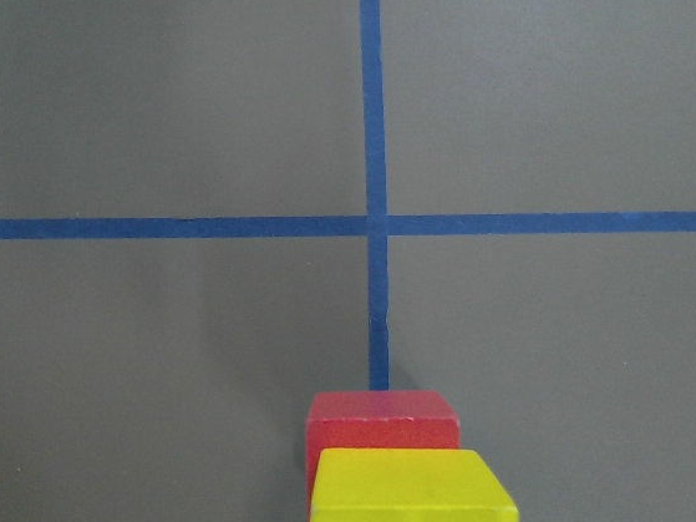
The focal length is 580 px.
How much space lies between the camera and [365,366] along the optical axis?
0.28 m

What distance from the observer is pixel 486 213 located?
0.28m

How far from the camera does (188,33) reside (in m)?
0.29

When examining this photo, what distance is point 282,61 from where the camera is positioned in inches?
11.36

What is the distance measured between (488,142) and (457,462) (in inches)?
6.61

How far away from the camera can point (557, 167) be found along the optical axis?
0.930ft

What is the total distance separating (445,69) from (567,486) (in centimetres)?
21.3

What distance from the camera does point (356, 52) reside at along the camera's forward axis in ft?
0.94

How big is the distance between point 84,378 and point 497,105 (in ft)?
0.80

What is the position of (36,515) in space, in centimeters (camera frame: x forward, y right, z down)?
(28.2, -15.0, 12.2)

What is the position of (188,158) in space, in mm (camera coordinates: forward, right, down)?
(288, -79, -51)

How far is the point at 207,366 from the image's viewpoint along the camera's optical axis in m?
0.28

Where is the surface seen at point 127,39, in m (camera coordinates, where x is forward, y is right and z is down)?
(0.291, -0.110, -0.111)

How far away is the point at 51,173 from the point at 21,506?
162 mm

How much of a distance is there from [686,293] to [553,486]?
0.377 ft

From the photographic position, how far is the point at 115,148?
289 millimetres

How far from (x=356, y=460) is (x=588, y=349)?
155 mm

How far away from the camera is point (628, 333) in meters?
0.28
